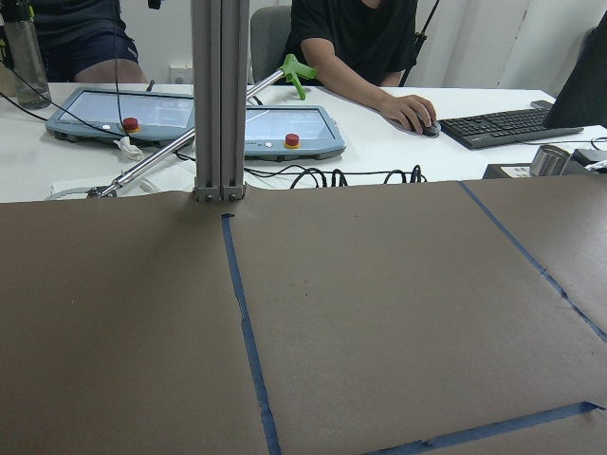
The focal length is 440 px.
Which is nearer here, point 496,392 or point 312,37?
point 496,392

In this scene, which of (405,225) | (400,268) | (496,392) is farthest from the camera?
(405,225)

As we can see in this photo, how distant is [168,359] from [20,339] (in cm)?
13.9

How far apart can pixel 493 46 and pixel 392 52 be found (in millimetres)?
1002

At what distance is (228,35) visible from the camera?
0.490 meters

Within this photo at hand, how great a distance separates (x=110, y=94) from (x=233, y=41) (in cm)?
65.9

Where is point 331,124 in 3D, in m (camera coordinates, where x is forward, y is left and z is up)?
(1.025, -0.064, 0.245)

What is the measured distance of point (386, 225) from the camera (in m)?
0.622

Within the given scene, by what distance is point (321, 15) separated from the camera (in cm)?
124.3

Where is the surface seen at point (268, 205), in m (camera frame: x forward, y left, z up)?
(0.625, 0.050, 0.035)

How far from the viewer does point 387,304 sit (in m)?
0.501

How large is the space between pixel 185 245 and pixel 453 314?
32.6 cm

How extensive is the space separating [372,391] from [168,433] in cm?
18.2

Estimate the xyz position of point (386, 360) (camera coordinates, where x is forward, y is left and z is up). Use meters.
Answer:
(0.439, -0.082, -0.130)

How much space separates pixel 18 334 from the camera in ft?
1.359

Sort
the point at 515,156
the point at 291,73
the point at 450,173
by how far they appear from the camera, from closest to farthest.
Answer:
the point at 450,173 → the point at 515,156 → the point at 291,73

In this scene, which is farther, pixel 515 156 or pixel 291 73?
pixel 291 73

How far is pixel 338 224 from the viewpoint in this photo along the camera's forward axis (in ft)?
2.002

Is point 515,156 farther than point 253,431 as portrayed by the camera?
Yes

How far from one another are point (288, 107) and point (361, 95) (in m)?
0.238

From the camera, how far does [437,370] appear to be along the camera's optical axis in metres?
0.438

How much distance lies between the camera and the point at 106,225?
551 mm

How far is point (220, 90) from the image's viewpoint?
52.2cm
